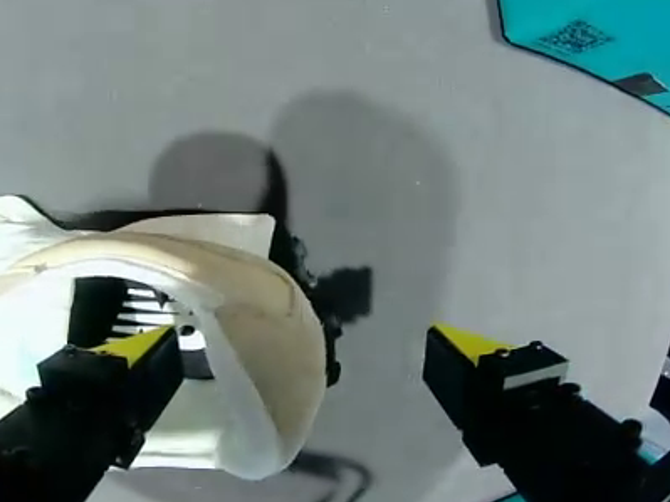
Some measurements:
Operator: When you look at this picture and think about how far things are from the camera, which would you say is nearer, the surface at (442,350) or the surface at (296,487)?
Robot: From the camera's viewpoint, the closer of the surface at (442,350) and the surface at (296,487) is the surface at (442,350).
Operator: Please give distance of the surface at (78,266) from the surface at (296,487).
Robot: The 3D distance between the surface at (78,266) and the surface at (296,487) comes to 8.4 inches.
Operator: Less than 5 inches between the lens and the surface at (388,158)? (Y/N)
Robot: N
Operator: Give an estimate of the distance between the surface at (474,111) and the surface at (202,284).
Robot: The surface at (474,111) and the surface at (202,284) are 7.2 inches apart.
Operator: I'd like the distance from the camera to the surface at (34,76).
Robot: The surface at (34,76) lies at roughly 5.4 inches from the camera.
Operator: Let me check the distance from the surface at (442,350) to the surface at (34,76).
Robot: Taking depth into account, the surface at (442,350) and the surface at (34,76) are 9.9 inches apart.
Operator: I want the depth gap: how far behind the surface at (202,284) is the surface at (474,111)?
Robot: The additional distance from the camera to the surface at (474,111), beyond the surface at (202,284), is 3.8 inches.
